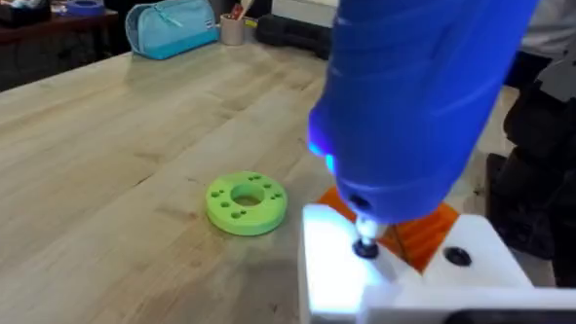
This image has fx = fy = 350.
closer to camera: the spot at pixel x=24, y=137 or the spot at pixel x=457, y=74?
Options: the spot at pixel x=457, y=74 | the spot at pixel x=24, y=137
the spot at pixel x=457, y=74
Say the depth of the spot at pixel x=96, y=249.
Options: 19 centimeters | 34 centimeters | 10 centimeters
34 centimeters
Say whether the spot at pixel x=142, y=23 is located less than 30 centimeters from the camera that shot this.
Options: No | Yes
No
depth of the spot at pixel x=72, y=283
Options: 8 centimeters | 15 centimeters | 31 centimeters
31 centimeters
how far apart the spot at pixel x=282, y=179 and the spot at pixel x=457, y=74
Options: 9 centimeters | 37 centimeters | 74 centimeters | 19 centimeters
37 centimeters
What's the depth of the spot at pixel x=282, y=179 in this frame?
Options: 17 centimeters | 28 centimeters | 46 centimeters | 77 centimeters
46 centimeters
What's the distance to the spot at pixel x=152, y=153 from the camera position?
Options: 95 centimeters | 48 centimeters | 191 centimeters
48 centimeters
